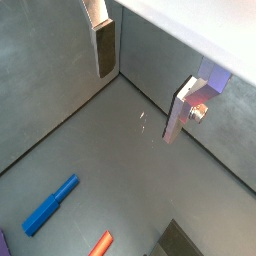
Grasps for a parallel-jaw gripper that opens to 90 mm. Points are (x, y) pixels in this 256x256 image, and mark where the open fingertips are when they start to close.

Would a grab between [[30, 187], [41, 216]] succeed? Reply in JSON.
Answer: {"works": false, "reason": "finger_hits_object"}

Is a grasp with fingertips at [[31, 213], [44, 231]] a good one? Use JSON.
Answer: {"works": true}

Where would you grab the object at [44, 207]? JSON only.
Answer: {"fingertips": [[49, 193], [60, 215]]}

